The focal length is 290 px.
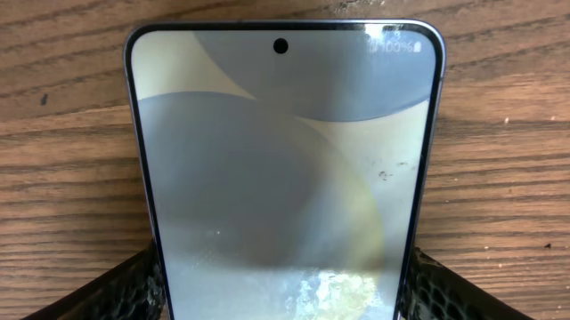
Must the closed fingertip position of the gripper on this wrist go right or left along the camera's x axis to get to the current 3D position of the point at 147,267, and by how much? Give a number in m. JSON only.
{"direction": "left", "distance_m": 0.039}

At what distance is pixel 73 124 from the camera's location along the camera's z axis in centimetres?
8.2

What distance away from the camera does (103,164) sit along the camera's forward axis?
86 mm

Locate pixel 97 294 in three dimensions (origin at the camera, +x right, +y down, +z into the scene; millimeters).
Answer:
(-42, 30, 63)

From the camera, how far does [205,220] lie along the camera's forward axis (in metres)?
0.08

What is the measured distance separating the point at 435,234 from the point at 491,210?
0.02 metres

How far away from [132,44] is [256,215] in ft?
0.17

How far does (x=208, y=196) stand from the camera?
3.13 inches

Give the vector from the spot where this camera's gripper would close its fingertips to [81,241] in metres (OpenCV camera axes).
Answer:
(-0.067, -0.007, 0.001)

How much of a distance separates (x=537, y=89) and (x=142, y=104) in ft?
0.34

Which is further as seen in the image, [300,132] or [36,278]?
[36,278]

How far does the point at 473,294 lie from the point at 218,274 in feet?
0.22

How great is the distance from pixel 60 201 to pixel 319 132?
0.08 meters

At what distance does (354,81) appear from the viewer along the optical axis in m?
0.07

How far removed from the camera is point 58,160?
0.282ft

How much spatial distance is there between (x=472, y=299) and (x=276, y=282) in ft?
0.17

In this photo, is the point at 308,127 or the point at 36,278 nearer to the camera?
the point at 308,127

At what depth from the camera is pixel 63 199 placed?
3.57 inches

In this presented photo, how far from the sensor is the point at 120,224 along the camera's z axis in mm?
93

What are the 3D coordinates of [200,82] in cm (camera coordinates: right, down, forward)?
(-2.0, -1.9, 6.9)

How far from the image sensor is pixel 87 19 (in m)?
0.07

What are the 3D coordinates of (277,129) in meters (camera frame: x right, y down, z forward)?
(-0.002, -0.008, 0.072)

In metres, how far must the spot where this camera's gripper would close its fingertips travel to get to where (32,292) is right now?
0.09

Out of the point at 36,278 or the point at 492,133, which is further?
the point at 36,278
